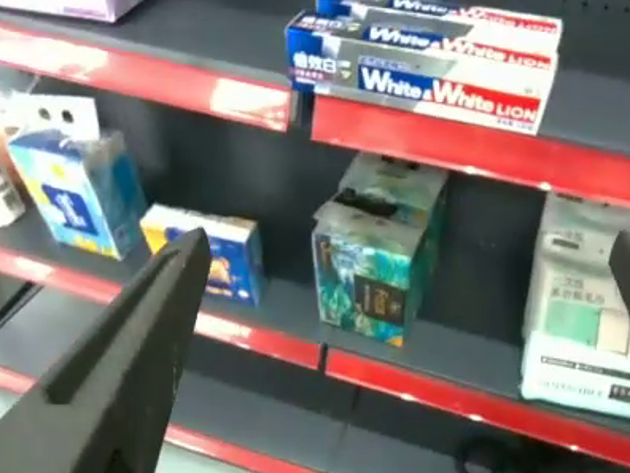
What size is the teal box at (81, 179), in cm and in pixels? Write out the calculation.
Real size ≈ 19.8 cm
Endpoints: (60, 133), (118, 259)
Size in pixels = √((118 - 60)² + (259 - 133)²) = 139 px
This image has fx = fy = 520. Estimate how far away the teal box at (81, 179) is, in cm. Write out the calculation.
Distance from the camera = focal length × real size / size in pixels = 520 × 19.8 / 139 = 74.1 cm
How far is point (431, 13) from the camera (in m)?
0.469
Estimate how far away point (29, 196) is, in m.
0.912
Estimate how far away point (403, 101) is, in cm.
44.8
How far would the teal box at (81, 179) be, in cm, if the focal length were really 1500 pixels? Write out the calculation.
Distance from the camera = focal length × real size / size in pixels = 1500 × 19.8 / 139 = 213.7 cm
